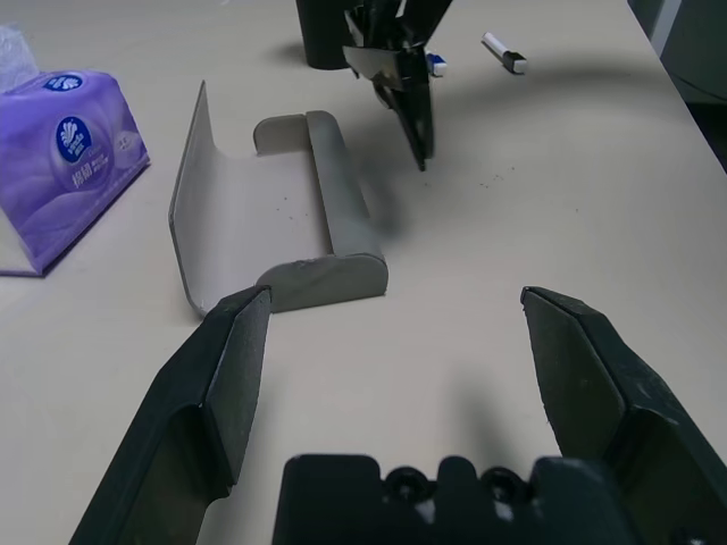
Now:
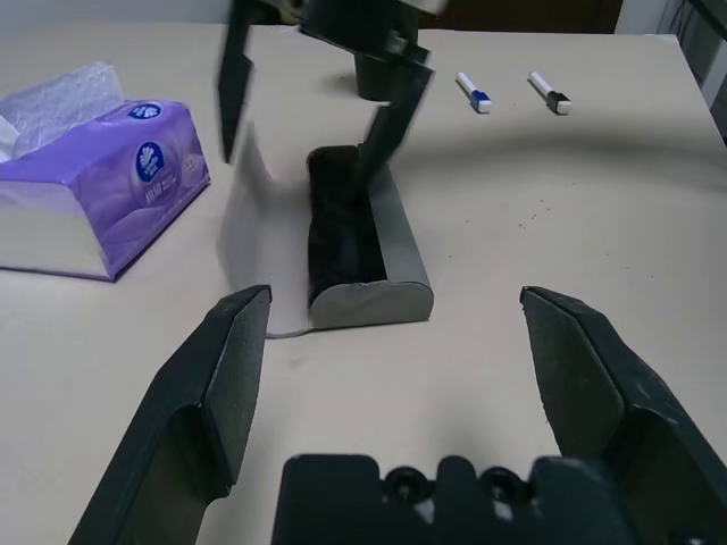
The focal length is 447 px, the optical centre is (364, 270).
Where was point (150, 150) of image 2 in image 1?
[73, 126]
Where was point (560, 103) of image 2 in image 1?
[516, 63]
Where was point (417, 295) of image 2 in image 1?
[370, 269]
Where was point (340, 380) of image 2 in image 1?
[291, 364]
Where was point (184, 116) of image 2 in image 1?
[112, 87]
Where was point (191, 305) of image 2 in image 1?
[129, 295]
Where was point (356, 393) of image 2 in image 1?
[308, 376]
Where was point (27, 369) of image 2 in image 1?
out of view
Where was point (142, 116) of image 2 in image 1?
[60, 88]
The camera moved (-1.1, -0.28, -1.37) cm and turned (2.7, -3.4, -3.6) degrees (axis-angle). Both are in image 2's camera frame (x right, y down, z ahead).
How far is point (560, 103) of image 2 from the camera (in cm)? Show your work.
Same point in image 1: (516, 63)
Lens distortion: small
With the camera's turn undone = (516, 63) rotated by (-2.7, 3.4, 3.6) degrees = (555, 94)
Shift in y = 94 - 103 = -9 px, too small to triangulate
Depth by eye: about 40.9 cm
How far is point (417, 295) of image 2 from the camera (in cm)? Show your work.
Same point in image 1: (370, 269)
Lens distortion: small
With the camera's turn undone = (370, 269) rotated by (-2.7, 3.4, 3.6) degrees = (396, 291)
Shift in x = 396 - 417 = -21 px
Pixels from centre = 396 - 364 = 32 px
Depth = (focal length * move right - pixels from centre * move ahead) / shift = (447 * (-1.1) - 32 * (-1.37)) / (-21) = (-491.7 - (-43.84)) / (-21) = -447.86 / (-21) = 21.3 cm
